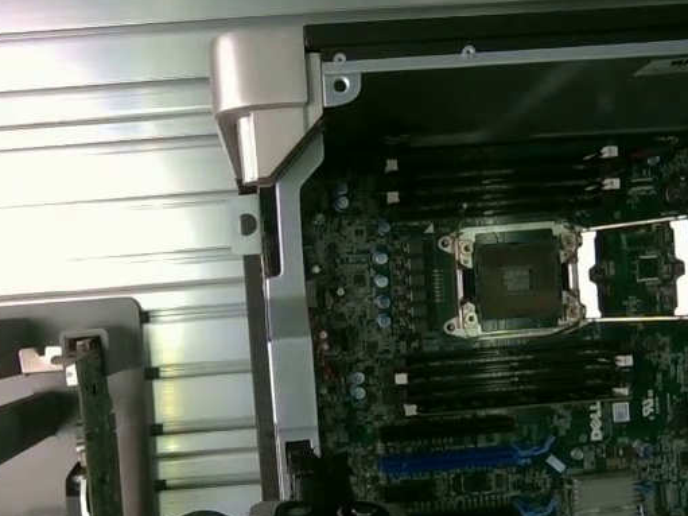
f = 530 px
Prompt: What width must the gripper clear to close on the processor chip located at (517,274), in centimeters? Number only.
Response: 5.6

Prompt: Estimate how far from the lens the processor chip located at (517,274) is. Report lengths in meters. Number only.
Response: 0.351

